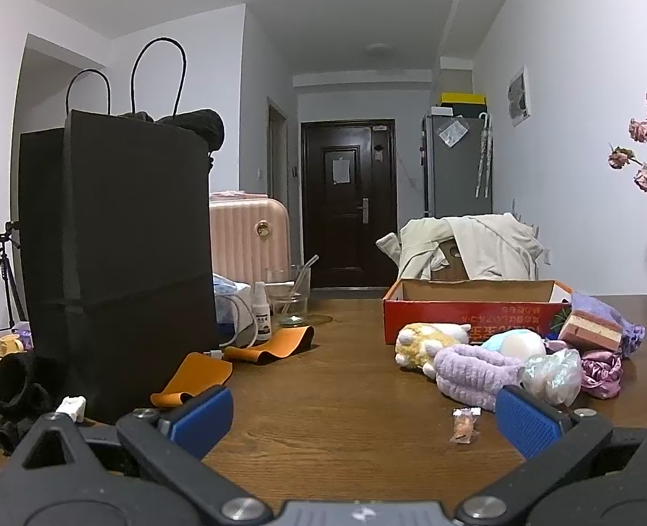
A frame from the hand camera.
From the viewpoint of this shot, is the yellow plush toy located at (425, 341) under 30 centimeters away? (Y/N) N
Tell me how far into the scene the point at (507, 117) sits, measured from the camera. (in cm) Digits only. 266.9
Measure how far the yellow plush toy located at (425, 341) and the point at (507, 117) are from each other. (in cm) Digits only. 275.4
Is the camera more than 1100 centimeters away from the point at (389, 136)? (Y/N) N
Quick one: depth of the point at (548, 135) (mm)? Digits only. 1930
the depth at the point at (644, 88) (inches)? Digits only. 38.8
